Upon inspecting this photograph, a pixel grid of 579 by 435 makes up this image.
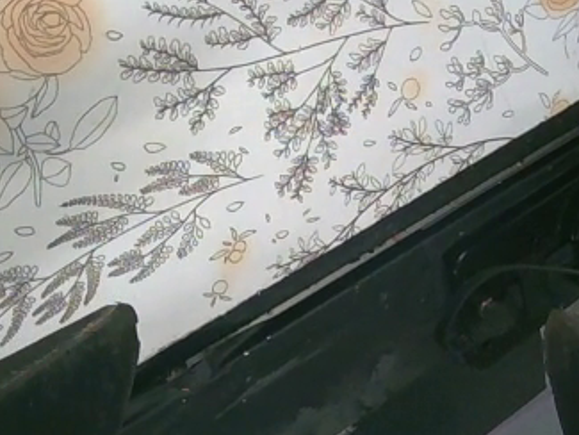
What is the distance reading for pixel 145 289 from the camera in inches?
9.63

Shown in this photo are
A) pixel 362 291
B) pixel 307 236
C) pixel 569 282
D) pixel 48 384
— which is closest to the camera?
pixel 48 384

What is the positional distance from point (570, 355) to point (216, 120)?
0.149m

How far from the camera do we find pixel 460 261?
0.315m

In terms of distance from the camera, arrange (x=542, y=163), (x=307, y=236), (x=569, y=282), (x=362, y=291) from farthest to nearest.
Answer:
(x=569, y=282)
(x=542, y=163)
(x=362, y=291)
(x=307, y=236)

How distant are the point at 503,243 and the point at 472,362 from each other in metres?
0.062

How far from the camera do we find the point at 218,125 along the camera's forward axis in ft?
0.797

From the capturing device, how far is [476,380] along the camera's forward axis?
1.134 ft

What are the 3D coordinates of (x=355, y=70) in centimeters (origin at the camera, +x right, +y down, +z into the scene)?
(2.5, -5.5, 26.4)

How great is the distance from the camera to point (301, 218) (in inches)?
10.61

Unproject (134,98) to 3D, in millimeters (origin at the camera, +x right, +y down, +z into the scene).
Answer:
(-48, -37, 227)

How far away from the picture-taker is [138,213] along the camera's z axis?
23.7cm

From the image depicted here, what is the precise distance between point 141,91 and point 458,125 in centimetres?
13.8

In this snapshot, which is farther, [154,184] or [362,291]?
[362,291]

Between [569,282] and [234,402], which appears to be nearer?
[234,402]

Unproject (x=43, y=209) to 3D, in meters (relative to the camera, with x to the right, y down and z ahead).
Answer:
(-0.075, -0.002, 0.221)

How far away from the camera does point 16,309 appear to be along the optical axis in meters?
0.225

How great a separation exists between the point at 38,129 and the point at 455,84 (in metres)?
0.165

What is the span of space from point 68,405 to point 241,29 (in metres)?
0.154

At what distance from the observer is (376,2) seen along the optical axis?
0.857ft

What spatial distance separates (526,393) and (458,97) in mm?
175

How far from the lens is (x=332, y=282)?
286 mm

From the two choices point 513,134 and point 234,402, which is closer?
point 234,402
